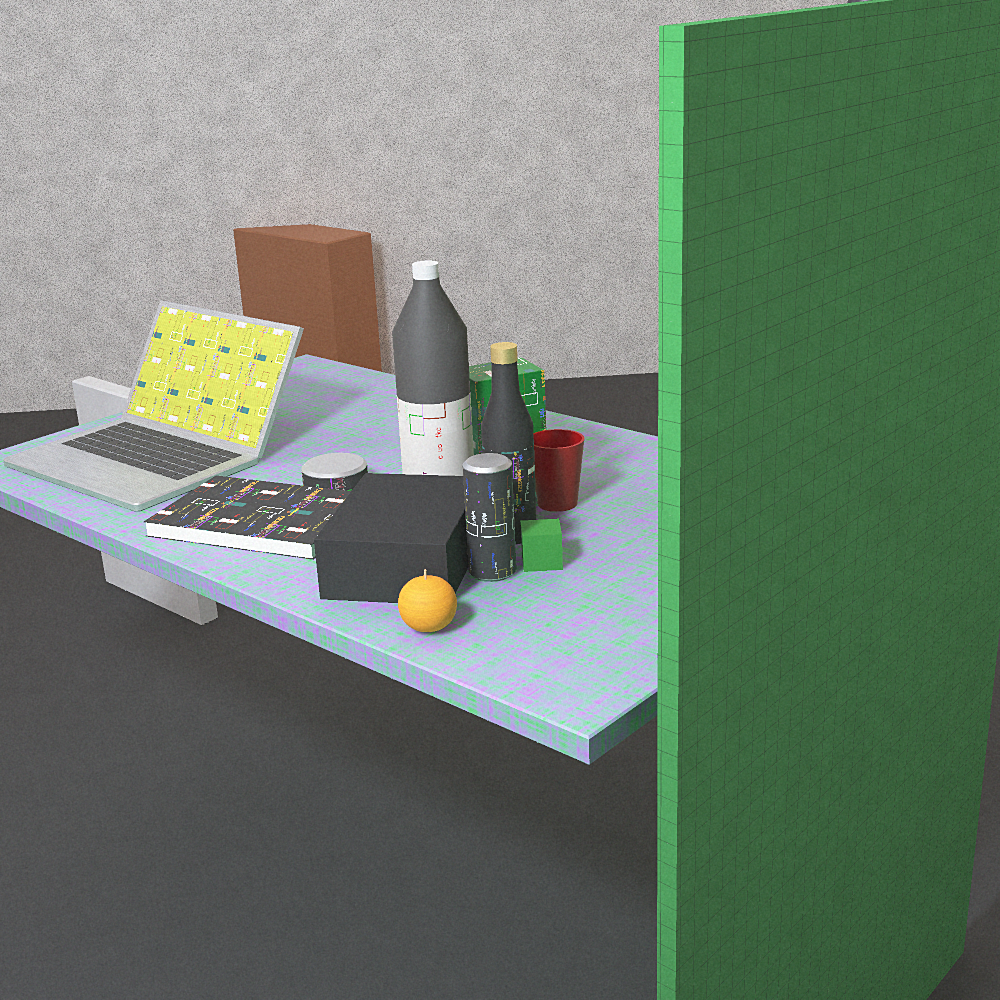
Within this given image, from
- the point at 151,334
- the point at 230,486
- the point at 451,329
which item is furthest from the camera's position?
the point at 151,334

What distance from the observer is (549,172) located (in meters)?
4.064

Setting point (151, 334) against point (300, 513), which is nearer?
point (300, 513)

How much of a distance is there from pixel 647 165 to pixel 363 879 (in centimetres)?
268.5

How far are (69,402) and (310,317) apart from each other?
88.3 cm

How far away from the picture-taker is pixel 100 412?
110.55 inches

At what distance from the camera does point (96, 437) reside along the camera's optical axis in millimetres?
1937

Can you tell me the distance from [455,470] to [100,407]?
1448 millimetres

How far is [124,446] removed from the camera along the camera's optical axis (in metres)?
1.895

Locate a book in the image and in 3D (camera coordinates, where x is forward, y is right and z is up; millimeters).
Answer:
(249,516), at (1618, -303, -20)

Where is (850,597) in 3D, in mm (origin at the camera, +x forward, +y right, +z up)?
(1278, 335, -93)

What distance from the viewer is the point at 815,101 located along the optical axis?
102.4 cm

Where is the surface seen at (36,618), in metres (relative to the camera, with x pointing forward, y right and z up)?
(2.877, -0.998, -0.255)

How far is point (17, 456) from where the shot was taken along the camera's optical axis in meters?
1.878

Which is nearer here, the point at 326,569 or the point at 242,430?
the point at 326,569

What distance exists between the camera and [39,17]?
12.474 ft

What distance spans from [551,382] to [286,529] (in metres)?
2.764

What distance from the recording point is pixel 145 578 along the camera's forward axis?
2903 millimetres

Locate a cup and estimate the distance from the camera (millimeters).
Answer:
(558,468), 1612 millimeters
